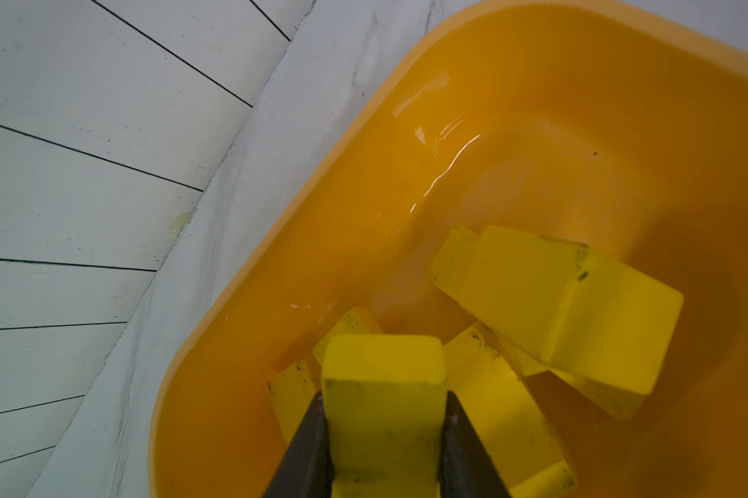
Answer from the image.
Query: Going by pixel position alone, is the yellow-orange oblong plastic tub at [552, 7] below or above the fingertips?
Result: Above
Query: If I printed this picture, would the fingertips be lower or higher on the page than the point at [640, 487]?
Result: Higher
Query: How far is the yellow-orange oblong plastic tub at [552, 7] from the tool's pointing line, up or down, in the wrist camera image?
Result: Up: 9.9 centimeters
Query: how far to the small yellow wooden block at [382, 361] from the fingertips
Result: 2.7 centimeters
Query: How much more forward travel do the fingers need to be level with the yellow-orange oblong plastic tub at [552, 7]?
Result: 6.2 centimeters
